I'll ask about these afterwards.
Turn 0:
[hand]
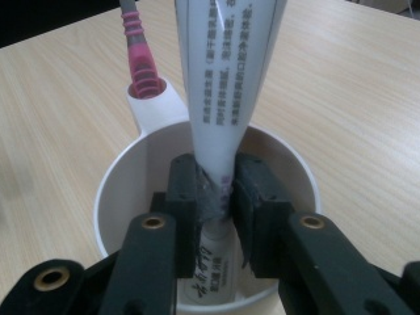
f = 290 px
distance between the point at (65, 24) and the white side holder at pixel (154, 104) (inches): 19.1
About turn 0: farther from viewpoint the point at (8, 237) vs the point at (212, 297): point at (8, 237)
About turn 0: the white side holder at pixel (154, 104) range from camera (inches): 5.1
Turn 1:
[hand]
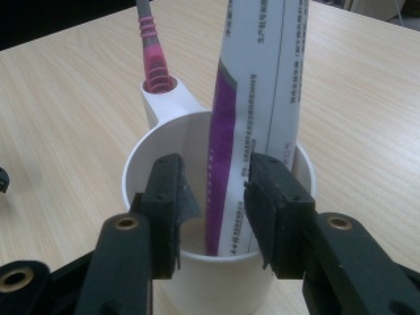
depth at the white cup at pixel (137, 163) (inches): 4.2
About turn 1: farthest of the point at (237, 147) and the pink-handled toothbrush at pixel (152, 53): pink-handled toothbrush at pixel (152, 53)
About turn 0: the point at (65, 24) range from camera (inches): 19.4
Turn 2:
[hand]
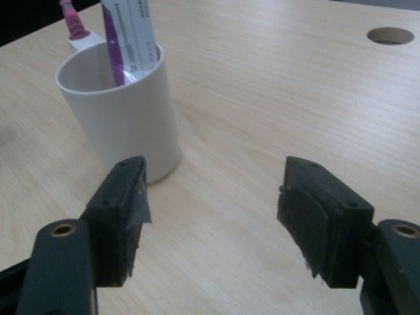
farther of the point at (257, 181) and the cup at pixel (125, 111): point at (257, 181)
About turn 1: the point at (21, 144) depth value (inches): 10.5
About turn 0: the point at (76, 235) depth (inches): 7.6
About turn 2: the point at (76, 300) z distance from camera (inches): 1.8
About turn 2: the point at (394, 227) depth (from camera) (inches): 2.7
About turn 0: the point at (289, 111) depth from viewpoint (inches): 10.8
